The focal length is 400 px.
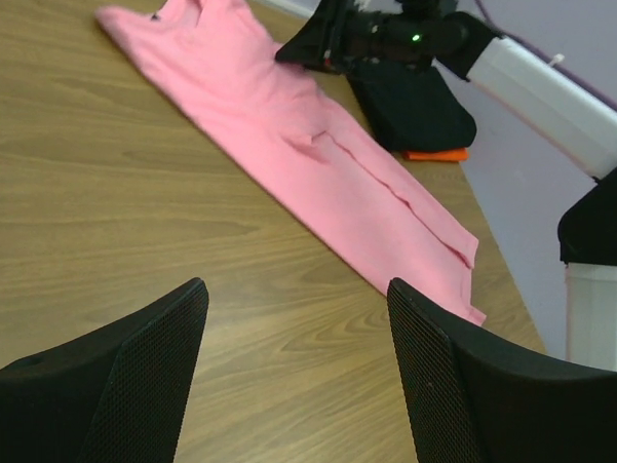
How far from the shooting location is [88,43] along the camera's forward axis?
40.3 cm

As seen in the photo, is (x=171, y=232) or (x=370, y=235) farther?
(x=370, y=235)

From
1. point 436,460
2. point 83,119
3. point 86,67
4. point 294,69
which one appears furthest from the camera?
point 294,69

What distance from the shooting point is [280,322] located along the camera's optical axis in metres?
0.40

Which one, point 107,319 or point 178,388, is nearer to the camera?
point 178,388

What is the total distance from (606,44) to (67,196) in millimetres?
842

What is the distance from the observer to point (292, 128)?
1.786 feet

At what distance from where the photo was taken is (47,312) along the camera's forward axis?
0.28m

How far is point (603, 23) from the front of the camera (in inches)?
26.93

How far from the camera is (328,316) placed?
1.459ft

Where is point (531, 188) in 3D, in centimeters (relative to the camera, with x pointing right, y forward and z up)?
(43.4, 77.3, 8.4)

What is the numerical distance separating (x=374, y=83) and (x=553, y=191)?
1.292ft

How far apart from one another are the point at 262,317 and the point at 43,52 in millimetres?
317

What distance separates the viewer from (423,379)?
10.3 centimetres

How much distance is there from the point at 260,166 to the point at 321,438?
0.29 meters

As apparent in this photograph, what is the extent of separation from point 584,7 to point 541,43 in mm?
79

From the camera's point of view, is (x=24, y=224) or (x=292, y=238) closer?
(x=24, y=224)

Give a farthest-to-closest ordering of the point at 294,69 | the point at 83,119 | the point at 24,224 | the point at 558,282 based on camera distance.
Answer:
1. the point at 558,282
2. the point at 294,69
3. the point at 83,119
4. the point at 24,224

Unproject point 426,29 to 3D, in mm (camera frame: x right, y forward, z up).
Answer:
(136, 460, 232)

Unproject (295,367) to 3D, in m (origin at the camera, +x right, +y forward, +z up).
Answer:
(-0.013, 0.390, -0.133)

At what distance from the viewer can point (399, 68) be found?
77.1 cm

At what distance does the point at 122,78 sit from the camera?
1.346 ft

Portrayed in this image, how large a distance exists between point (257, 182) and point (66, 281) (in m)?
0.22
